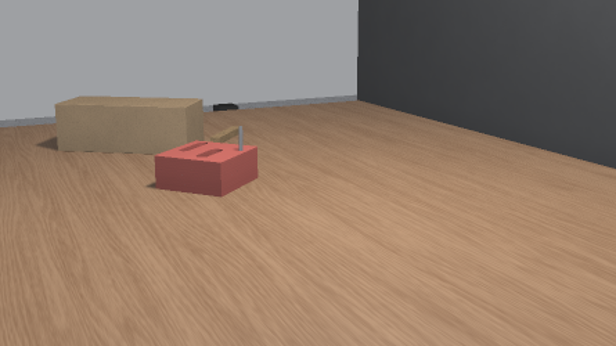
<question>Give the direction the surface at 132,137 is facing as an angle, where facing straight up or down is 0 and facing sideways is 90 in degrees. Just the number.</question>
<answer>90</answer>
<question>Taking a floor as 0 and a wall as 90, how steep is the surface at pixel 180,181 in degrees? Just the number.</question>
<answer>90</answer>
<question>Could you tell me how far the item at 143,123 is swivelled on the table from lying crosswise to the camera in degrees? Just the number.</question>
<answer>8</answer>
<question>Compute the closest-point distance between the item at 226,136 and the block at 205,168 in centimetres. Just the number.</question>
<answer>21.1</answer>
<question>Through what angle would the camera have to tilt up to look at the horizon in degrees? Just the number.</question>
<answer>15</answer>
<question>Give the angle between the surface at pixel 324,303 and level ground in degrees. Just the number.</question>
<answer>0</answer>
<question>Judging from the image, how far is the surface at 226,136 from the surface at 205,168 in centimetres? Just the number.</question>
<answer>39.4</answer>
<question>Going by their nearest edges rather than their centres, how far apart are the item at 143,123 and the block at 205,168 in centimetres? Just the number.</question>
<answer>12.2</answer>
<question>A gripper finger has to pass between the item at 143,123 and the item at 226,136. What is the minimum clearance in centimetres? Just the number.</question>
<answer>1.4</answer>
